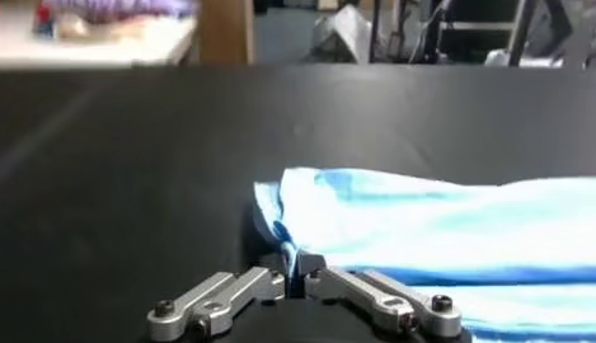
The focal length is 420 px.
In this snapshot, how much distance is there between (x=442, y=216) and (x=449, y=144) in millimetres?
145

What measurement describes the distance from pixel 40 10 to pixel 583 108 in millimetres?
851

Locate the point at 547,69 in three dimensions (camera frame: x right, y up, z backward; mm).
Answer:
(356, 147, -617)

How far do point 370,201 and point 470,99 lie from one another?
285 millimetres

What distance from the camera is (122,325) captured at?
0.197 metres

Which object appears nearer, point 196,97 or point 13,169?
point 13,169

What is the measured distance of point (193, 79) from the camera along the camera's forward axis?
0.540m

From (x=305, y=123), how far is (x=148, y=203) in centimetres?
18.9

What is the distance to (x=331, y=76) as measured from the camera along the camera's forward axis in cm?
56.2

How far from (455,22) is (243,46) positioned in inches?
129.86

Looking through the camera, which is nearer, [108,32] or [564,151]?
[564,151]

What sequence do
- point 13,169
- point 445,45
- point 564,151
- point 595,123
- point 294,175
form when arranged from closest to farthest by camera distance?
point 294,175 → point 13,169 → point 564,151 → point 595,123 → point 445,45

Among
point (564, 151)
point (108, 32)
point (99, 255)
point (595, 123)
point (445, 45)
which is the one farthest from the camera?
point (445, 45)

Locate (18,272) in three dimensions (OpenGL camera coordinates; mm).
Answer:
(-157, -57, -225)

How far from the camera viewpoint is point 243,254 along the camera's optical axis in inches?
9.72

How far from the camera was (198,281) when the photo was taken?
0.225 metres

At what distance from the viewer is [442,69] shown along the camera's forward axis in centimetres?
60.2

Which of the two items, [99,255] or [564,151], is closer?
[99,255]

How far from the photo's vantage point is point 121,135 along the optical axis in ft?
1.269

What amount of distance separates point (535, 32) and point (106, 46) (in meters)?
3.028

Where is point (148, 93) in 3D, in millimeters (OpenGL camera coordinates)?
(-181, 94, -492)

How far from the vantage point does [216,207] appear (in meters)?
0.287

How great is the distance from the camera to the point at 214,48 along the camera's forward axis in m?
1.112
